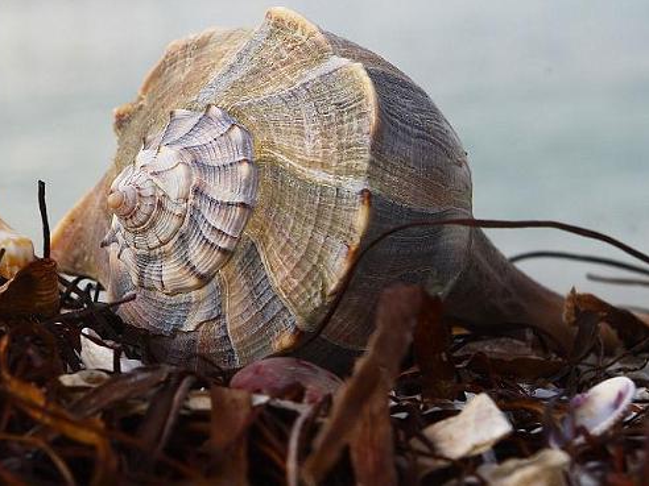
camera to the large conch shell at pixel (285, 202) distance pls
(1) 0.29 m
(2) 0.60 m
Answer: 2
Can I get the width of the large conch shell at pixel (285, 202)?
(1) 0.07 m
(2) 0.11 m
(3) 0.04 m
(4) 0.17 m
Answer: 2
